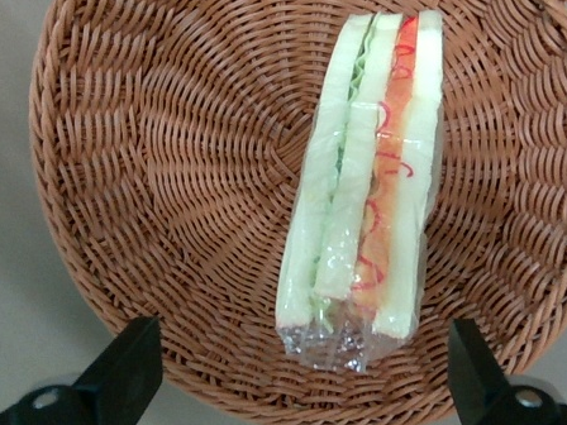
Sideways, where's the round brown wicker basket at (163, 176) compared to the fingertips? Use inches. Answer: left by 4 inches
Along the gripper's forward direction, how far do the fingertips have left to the wrapped triangular white-bread sandwich? Use inches. Answer: 1 inch
What's the approach-axis offset to the round brown wicker basket from the fingertips? Use inches. Answer: 5 inches
Hey, is the hand aimed at the wrapped triangular white-bread sandwich to within about 1 inch? Yes or no? Answer: no
To aim straight at the round brown wicker basket, how far up or down in the tool frame should the gripper travel? Use inches. Answer: up by 1 inch
